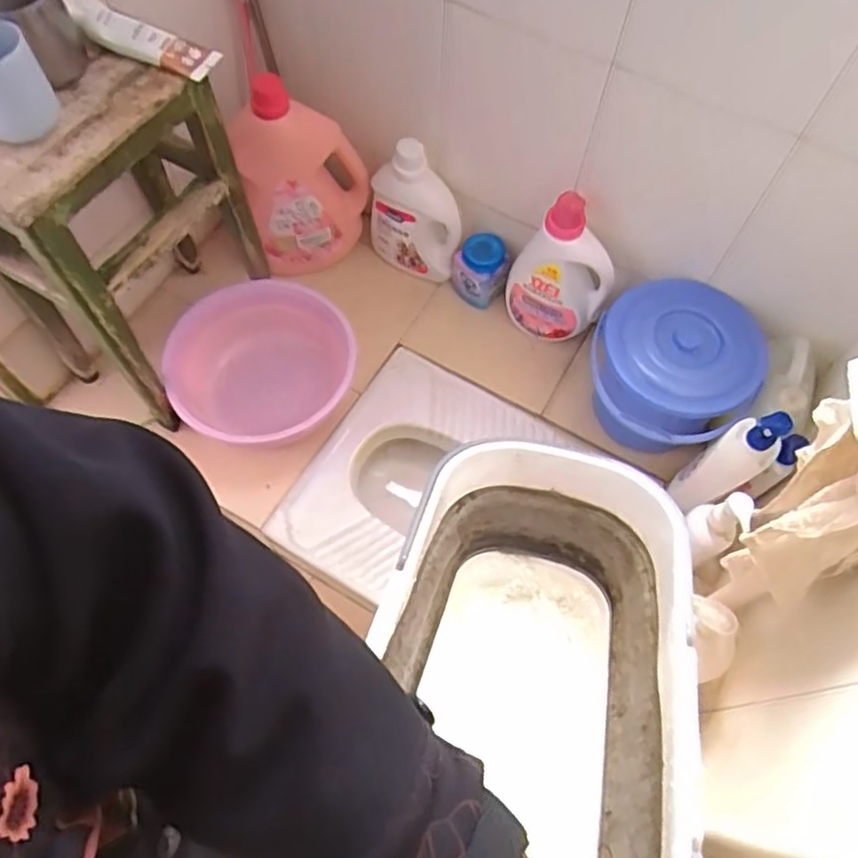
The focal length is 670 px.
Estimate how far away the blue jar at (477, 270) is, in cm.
124.6
